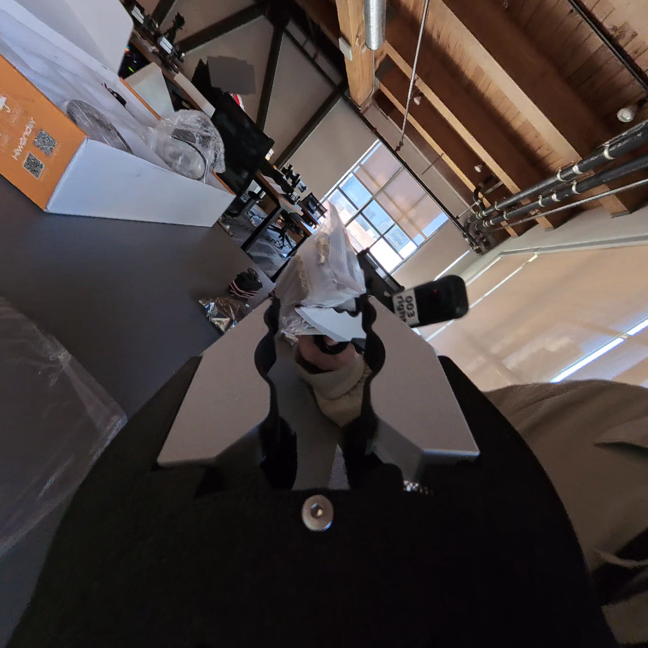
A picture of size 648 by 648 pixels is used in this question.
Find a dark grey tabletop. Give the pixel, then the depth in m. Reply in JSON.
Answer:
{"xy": [105, 287], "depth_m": 0.254}

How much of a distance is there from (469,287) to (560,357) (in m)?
3.08

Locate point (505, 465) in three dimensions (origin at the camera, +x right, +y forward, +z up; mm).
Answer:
(41, 61, -32)

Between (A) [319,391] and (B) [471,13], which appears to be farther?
(B) [471,13]

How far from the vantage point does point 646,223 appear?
8.073ft

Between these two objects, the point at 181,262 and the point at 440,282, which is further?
the point at 181,262

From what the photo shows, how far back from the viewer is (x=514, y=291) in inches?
139.00

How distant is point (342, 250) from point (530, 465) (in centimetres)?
13.1

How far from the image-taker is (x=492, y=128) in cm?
381.9

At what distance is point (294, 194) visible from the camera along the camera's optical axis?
2.82m

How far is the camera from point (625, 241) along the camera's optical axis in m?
2.52

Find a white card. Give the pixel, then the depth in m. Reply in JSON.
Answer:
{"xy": [333, 324], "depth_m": 0.212}

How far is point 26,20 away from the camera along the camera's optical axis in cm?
36.1

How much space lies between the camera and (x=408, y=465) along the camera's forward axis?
65 mm

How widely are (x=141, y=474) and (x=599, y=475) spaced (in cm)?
39.3

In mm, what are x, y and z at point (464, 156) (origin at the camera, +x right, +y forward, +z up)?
(2458, 4765, 2943)

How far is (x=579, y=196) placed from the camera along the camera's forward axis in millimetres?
3327

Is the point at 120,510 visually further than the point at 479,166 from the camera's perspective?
No

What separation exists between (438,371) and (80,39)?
2.450 feet
